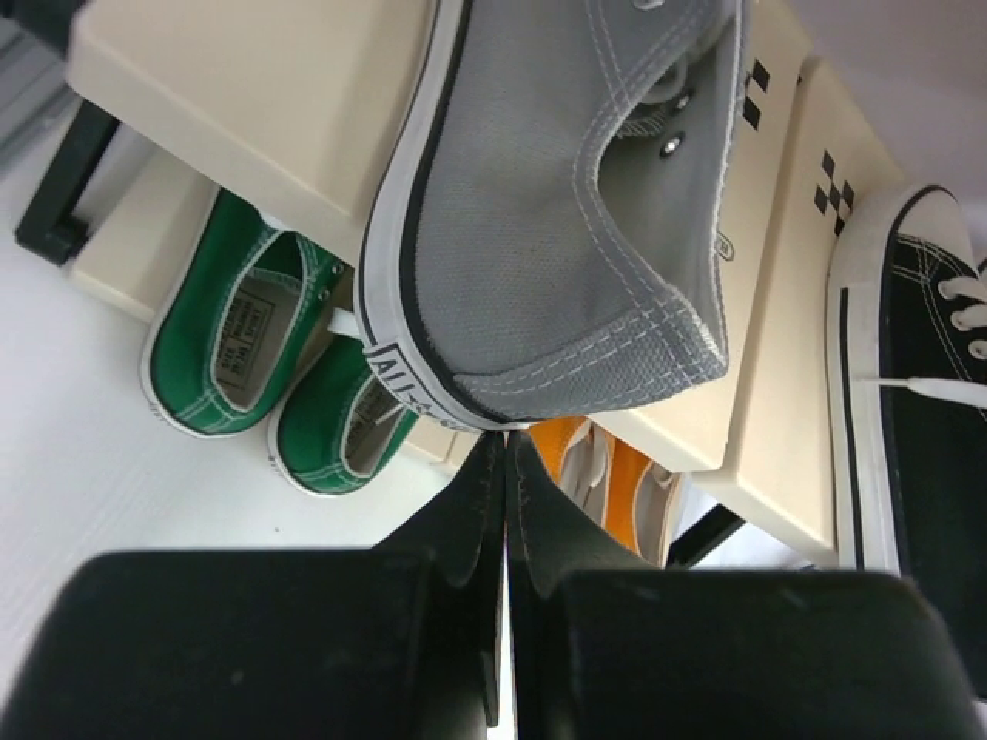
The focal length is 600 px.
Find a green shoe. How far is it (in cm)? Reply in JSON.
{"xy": [238, 316], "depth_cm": 29.2}
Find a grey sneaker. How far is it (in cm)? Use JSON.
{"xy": [540, 281], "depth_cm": 12.0}
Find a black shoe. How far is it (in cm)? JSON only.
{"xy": [906, 312], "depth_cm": 27.8}
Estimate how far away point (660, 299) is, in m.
0.104
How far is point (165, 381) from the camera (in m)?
0.268
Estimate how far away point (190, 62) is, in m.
0.132
